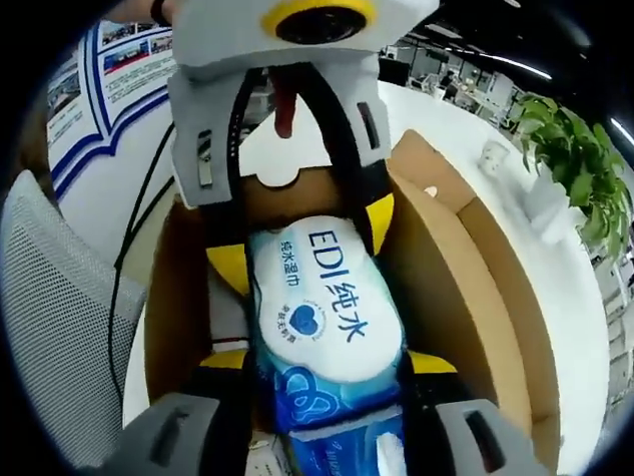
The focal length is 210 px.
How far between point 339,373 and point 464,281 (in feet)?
0.28

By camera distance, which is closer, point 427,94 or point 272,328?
point 272,328

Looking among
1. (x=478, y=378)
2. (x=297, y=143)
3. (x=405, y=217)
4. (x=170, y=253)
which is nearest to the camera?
(x=478, y=378)

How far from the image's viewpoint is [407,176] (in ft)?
0.53

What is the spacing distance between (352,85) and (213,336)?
0.550 ft

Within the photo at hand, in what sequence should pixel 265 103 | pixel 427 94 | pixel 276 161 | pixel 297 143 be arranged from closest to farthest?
1. pixel 276 161
2. pixel 297 143
3. pixel 427 94
4. pixel 265 103

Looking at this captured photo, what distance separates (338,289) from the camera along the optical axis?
112 millimetres

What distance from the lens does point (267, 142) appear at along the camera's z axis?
1.115 feet

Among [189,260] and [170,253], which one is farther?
[189,260]

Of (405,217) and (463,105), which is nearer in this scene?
(405,217)

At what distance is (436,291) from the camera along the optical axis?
105 millimetres

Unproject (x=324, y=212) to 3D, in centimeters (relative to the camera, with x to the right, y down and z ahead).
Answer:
(0.5, -2.0, 16.5)

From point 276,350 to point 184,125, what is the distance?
0.365 feet

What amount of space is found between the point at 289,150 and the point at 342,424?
34.7 centimetres

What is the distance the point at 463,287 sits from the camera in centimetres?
9.2

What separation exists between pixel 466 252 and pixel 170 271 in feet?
0.71

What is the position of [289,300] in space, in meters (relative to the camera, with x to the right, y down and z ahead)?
(-0.015, 0.033, 0.109)

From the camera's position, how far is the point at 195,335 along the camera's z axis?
0.11m

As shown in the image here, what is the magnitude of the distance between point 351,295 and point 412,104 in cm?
86.6

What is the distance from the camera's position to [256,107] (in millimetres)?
1749

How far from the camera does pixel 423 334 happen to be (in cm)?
11.6

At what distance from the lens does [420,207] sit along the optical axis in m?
0.13

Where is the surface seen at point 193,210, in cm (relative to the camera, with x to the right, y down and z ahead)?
(-8.7, -2.1, 13.1)
